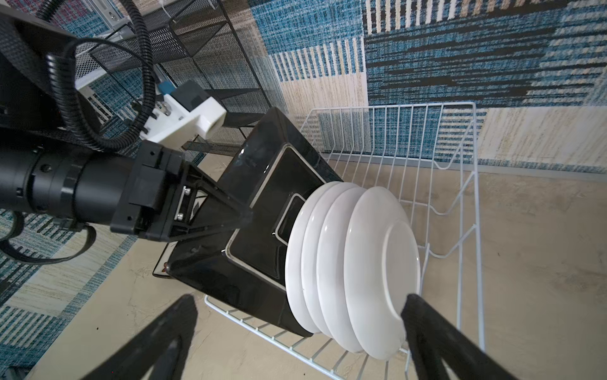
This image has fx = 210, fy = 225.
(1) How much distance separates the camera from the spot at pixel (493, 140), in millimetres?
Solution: Depth: 422 millimetres.
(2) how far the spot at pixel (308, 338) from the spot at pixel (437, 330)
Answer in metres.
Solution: approx 0.339 metres
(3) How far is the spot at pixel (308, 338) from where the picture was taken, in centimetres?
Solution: 35.5 centimetres.
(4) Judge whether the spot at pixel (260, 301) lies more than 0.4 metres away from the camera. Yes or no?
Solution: no
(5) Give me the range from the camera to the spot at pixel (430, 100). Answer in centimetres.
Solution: Its depth is about 41.7 centimetres.
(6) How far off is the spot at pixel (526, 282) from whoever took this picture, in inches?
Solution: Looks like 12.2 inches.
